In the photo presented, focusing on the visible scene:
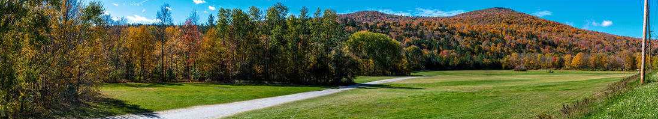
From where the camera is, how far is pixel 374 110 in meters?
17.3

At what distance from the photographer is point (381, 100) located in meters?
22.0

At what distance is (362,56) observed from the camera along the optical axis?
78.5 metres

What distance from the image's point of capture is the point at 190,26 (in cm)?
5229

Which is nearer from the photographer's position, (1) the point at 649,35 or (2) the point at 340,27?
(1) the point at 649,35

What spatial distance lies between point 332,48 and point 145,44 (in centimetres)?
3040

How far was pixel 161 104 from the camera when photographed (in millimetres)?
19028

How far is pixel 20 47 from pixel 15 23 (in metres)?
1.30

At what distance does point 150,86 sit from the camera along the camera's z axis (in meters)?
32.2

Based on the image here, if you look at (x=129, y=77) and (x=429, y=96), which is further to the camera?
(x=129, y=77)

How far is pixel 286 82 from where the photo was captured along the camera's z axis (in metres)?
43.9

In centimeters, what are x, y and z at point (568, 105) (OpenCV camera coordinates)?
(1060, 202, 1338)

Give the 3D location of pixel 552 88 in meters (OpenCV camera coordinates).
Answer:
(18.22, 2.36, 24.67)

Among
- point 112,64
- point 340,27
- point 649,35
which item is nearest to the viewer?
point 649,35

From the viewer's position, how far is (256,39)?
45.2 m

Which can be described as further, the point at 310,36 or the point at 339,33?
the point at 339,33

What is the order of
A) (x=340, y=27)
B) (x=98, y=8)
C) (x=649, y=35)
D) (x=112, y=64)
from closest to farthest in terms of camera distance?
(x=98, y=8), (x=649, y=35), (x=112, y=64), (x=340, y=27)

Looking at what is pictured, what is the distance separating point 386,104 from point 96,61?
63.4 ft

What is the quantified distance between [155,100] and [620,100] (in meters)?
23.8

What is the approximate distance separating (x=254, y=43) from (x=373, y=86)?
18.6 meters

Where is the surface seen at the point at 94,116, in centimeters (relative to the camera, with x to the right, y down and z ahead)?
(-1117, 270, 1520)

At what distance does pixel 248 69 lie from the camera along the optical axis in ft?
146

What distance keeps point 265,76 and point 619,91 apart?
124ft
